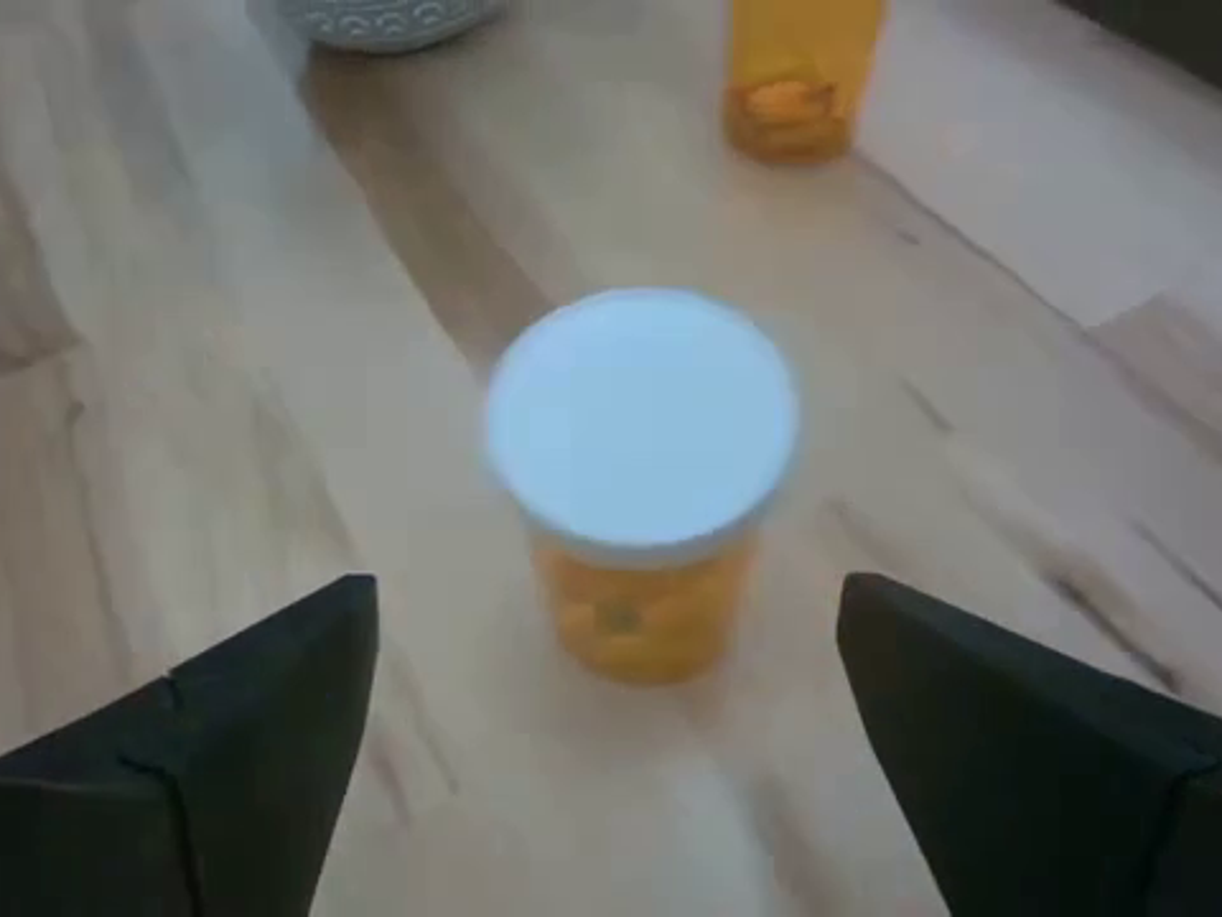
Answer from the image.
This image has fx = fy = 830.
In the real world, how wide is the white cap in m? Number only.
0.043
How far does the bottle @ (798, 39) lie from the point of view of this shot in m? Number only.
0.211
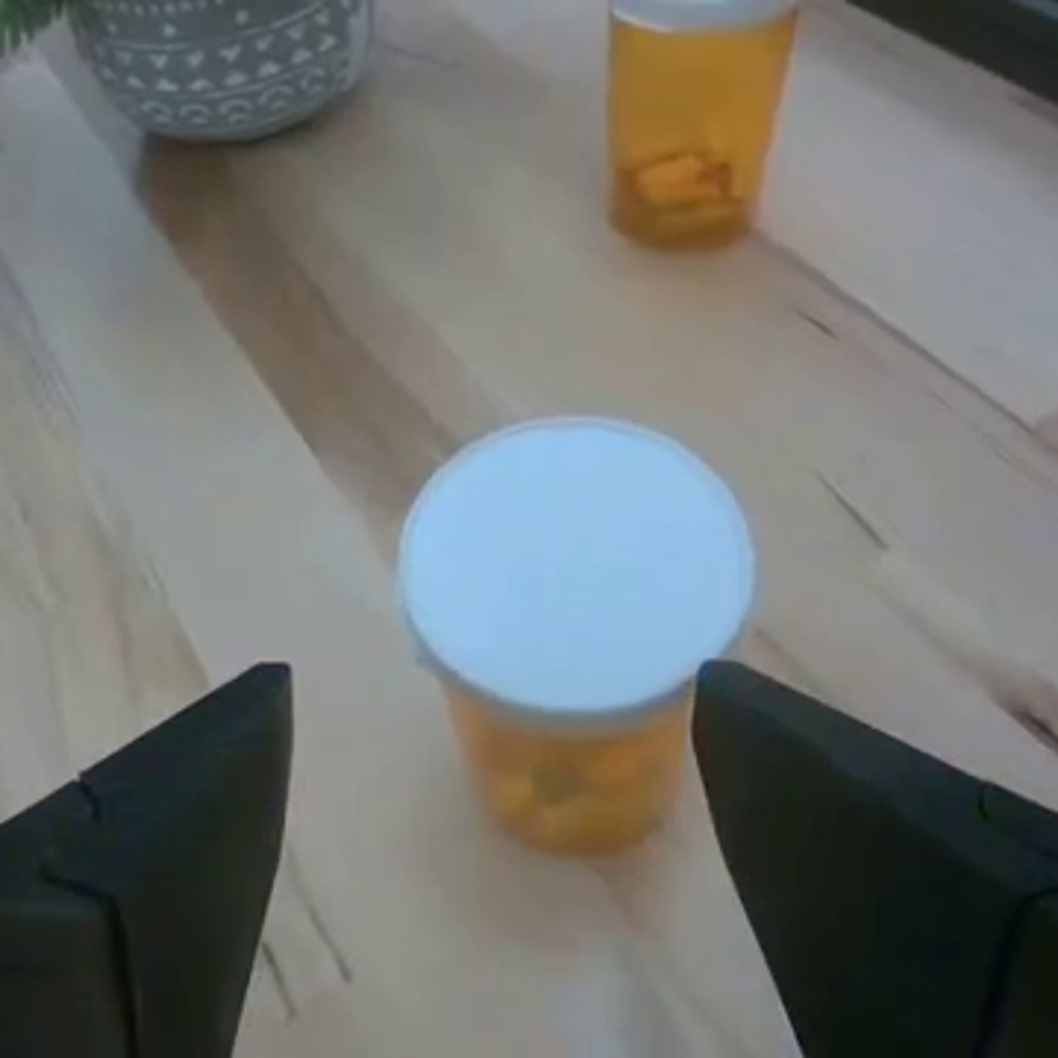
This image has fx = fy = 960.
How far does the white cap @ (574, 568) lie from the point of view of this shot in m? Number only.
0.118
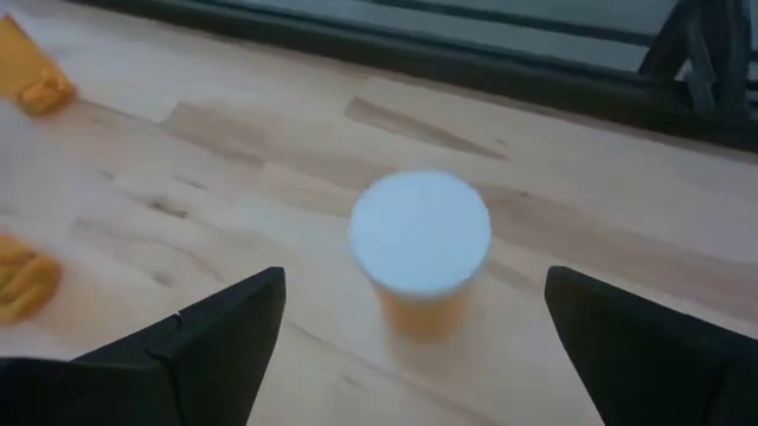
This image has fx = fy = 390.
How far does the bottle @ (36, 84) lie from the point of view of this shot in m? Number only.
0.263
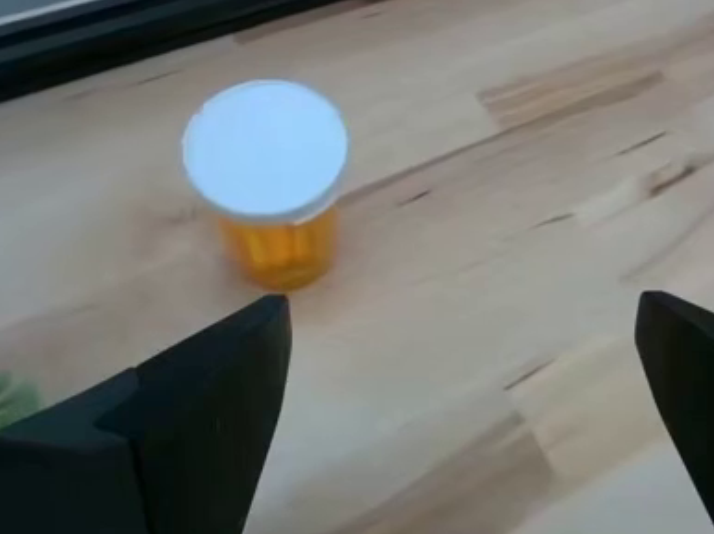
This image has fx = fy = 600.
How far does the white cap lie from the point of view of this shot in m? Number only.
0.166
